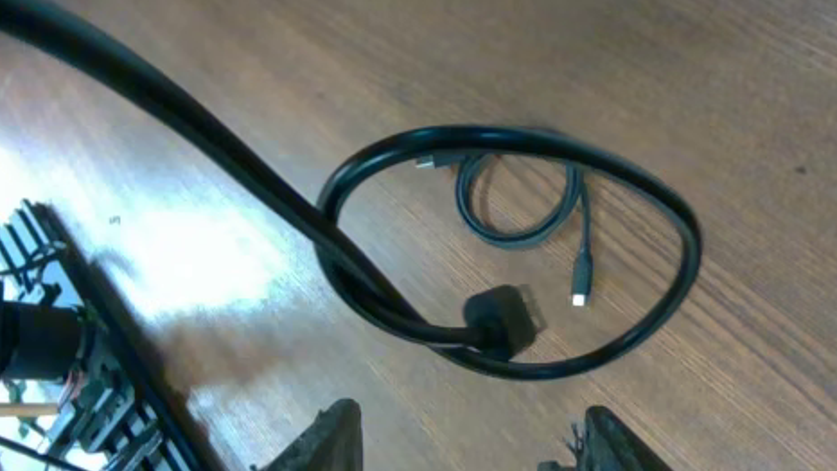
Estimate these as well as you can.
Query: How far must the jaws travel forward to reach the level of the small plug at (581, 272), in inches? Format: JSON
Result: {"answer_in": 10.2}
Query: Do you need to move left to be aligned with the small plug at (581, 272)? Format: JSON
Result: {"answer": false}
